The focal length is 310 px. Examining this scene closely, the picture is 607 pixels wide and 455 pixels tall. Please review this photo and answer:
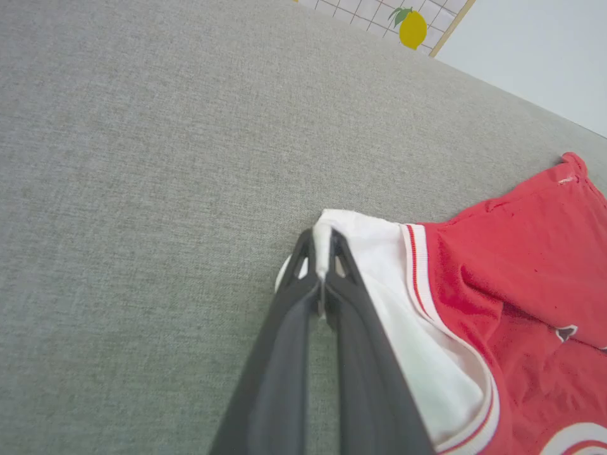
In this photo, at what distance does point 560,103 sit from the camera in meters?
1.17

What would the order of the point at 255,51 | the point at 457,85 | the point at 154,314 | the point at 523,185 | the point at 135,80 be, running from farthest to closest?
the point at 457,85, the point at 523,185, the point at 255,51, the point at 135,80, the point at 154,314

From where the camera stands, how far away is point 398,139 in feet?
0.77

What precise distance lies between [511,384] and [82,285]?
0.22 meters

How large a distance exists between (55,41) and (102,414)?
8.09 inches

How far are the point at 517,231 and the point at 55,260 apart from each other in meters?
0.29

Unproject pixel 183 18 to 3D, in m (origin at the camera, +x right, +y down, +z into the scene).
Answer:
(-0.090, -0.157, 0.224)

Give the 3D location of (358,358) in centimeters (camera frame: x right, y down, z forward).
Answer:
(1.1, 2.7, 6.4)

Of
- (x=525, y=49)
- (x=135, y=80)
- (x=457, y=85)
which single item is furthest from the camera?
(x=525, y=49)

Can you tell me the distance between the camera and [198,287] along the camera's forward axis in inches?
5.56

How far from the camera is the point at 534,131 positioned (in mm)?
353

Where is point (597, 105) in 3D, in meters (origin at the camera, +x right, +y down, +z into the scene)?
(1.203, -0.500, 1.171)

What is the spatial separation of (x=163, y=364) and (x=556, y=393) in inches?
8.62

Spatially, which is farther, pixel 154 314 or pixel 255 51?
pixel 255 51

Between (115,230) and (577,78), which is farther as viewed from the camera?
(577,78)

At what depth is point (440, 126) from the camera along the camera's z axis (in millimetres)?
270

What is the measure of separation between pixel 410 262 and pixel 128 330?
143mm

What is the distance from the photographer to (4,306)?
116 millimetres

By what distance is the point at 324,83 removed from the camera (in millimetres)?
239

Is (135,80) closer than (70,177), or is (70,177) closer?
(70,177)

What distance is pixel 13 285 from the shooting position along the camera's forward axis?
120mm

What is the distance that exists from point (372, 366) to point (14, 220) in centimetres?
15.6

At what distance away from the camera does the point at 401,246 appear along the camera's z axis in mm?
182
